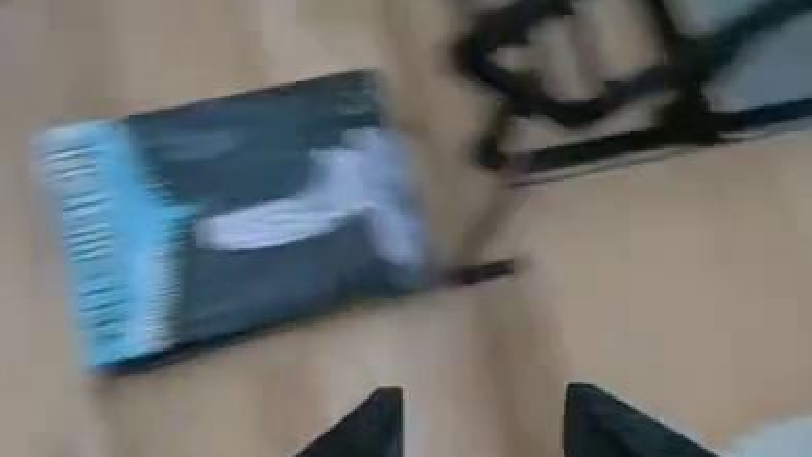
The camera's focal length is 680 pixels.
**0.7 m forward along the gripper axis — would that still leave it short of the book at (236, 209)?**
nope

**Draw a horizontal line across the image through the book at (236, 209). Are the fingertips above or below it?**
Below.

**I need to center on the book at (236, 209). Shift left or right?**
Left.

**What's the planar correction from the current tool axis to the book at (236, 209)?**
0.133 m to the left, 0.039 m down.

